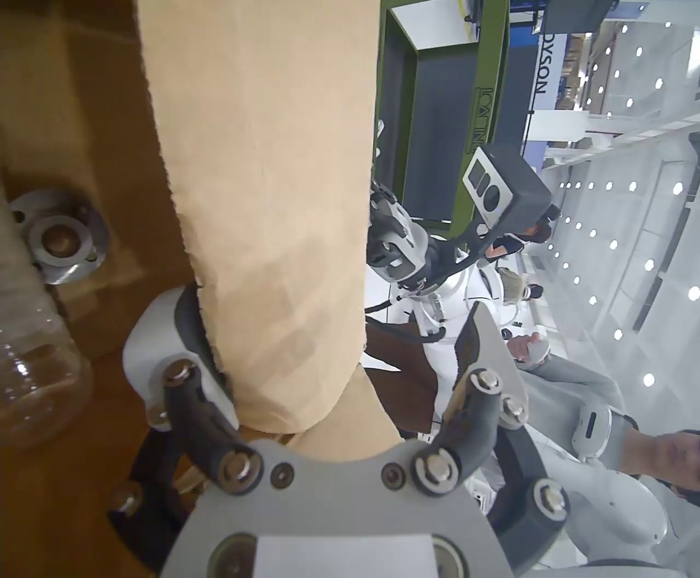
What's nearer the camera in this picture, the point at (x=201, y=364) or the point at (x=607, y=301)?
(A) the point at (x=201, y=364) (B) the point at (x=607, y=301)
A
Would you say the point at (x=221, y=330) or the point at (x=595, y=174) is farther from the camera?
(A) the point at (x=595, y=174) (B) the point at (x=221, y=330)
A
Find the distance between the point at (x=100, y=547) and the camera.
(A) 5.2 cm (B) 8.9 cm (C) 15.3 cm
B
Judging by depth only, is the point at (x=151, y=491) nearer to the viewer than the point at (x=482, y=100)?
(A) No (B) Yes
B
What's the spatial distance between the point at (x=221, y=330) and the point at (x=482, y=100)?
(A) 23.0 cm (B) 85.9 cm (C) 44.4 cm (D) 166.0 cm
B
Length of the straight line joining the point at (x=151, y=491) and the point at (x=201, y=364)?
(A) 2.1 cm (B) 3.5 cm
B
